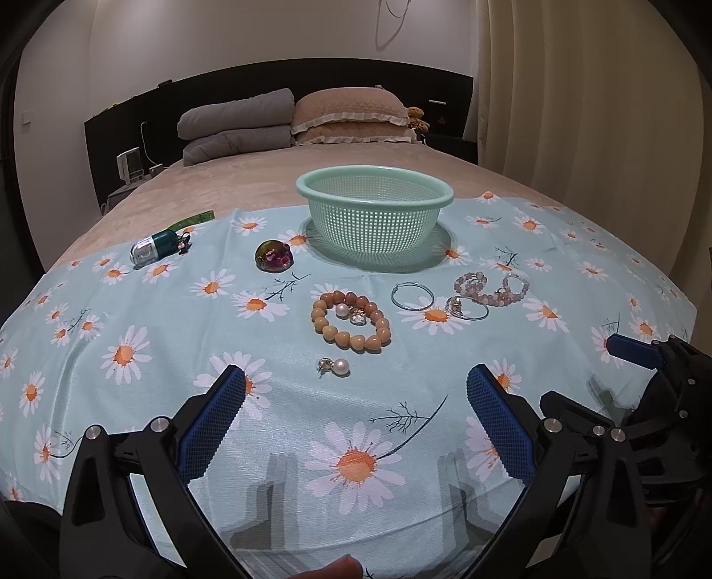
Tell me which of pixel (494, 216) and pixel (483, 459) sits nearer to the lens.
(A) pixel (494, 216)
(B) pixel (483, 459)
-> (B)
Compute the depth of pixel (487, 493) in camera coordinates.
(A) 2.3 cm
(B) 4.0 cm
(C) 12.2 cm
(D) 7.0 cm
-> (C)
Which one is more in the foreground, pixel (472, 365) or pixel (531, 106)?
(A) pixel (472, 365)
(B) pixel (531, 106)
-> (A)
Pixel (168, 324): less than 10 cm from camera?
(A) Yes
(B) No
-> (B)
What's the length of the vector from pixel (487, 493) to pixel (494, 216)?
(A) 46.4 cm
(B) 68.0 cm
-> (A)
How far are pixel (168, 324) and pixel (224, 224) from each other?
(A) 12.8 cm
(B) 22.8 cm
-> (B)
